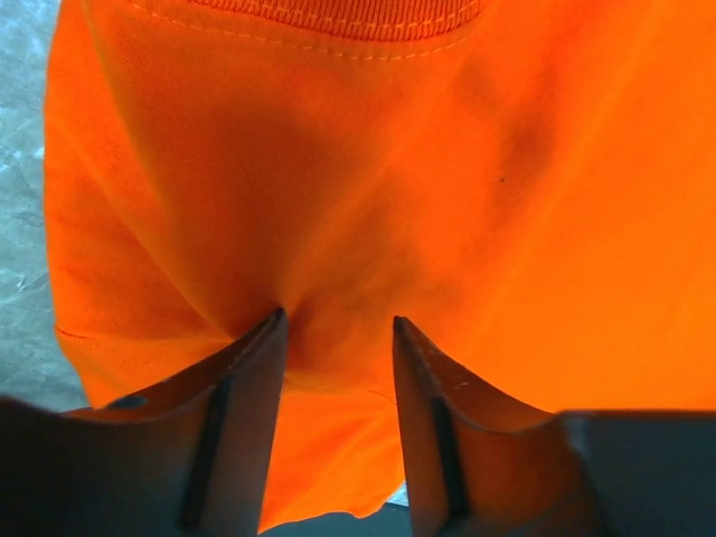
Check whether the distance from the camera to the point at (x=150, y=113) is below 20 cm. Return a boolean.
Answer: true
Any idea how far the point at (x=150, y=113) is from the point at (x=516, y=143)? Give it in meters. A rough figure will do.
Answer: Close to 0.10 m.
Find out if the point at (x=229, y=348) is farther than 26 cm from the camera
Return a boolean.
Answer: false
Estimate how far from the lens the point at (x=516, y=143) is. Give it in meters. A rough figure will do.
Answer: 0.13 m.
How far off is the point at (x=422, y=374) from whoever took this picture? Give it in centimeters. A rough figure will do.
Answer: Approximately 9 cm.
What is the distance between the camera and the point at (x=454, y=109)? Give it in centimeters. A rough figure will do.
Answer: 12 cm, roughly.
